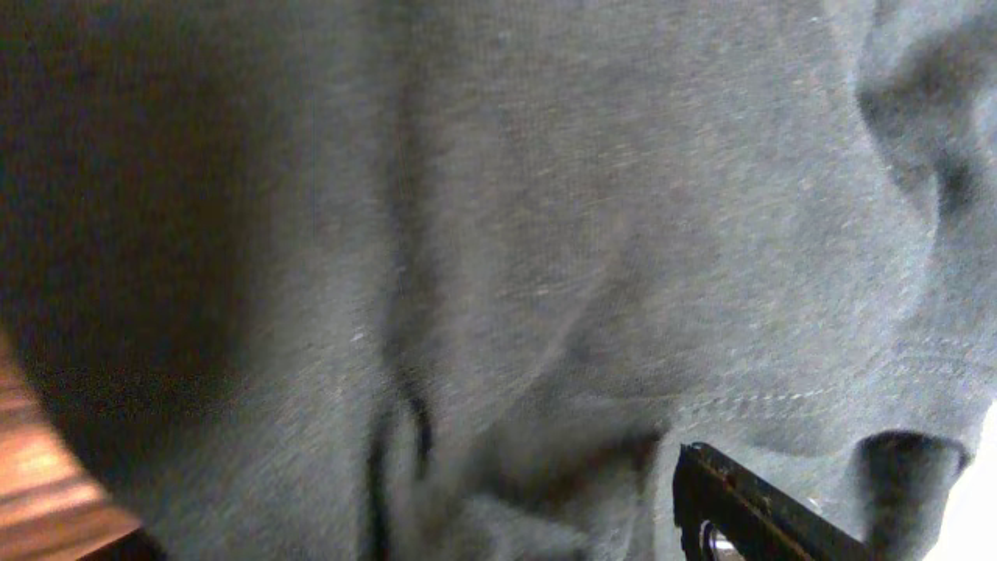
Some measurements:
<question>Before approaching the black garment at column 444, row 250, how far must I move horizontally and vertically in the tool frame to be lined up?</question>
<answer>left: 1.1 cm; up: 3.2 cm</answer>
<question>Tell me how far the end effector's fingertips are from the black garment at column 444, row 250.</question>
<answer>4.3 cm</answer>
